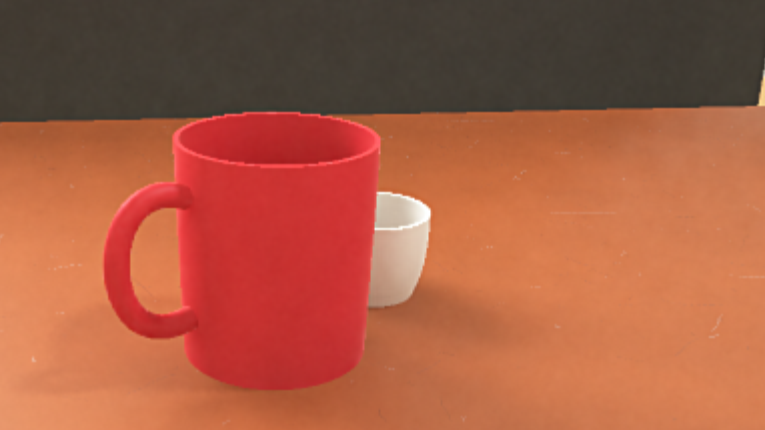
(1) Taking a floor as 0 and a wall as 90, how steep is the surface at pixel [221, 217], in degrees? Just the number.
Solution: 88
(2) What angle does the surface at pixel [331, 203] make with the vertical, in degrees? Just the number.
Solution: 1
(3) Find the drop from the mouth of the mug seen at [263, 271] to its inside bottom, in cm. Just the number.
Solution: 9
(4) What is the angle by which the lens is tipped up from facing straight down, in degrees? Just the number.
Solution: 70
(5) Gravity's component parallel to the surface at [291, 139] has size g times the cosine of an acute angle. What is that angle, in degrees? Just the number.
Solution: 1
